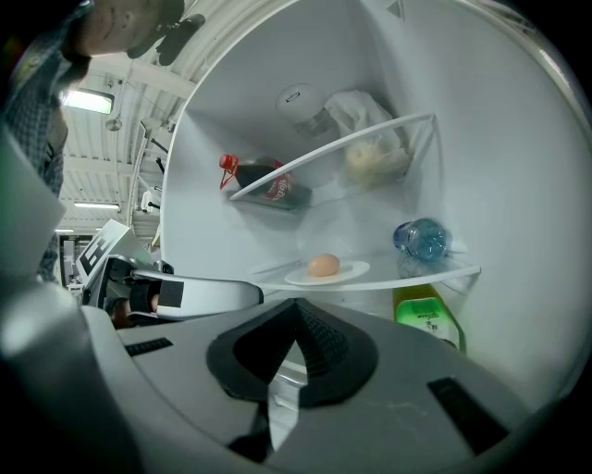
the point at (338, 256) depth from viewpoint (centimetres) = 45.2
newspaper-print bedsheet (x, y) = not in view
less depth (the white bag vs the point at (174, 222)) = point at (174, 222)
